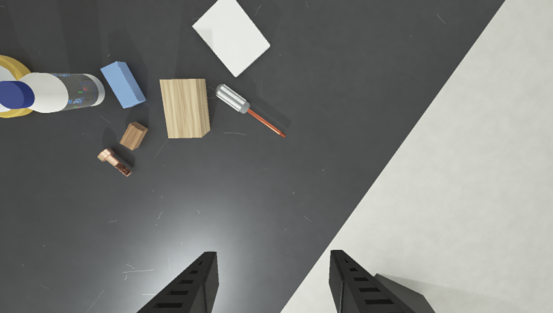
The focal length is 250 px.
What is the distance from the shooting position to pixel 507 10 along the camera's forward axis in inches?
41.30

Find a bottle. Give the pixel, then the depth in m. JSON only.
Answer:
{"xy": [51, 92], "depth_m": 0.298}

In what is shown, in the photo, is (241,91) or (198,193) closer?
(241,91)

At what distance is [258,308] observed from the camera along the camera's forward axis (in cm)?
52.6

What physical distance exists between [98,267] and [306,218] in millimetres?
415

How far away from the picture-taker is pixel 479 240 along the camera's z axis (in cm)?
139.0

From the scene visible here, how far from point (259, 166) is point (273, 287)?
10.33 inches

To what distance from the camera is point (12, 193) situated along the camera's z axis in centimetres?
43.6

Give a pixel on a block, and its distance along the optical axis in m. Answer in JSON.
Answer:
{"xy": [185, 107], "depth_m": 0.346}

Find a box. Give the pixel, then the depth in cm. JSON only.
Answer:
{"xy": [231, 35], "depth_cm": 34.9}

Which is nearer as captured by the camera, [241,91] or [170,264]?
[241,91]

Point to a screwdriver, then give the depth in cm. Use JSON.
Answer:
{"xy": [241, 105], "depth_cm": 38.1}

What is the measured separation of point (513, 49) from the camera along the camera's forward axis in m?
1.10

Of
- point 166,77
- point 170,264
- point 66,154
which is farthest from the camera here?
point 170,264

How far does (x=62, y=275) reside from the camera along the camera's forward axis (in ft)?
1.61

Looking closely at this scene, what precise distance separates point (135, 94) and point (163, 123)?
0.06 metres

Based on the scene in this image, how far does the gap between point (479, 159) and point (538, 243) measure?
26.83 inches

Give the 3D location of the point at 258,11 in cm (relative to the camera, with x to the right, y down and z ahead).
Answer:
(-2.6, -20.9, 36.1)

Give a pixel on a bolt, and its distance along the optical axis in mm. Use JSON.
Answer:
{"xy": [113, 161], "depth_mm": 406}

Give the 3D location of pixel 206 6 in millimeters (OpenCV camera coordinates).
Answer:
(-100, -215, 357)

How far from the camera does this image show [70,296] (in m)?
0.51

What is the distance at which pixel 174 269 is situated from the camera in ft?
1.61
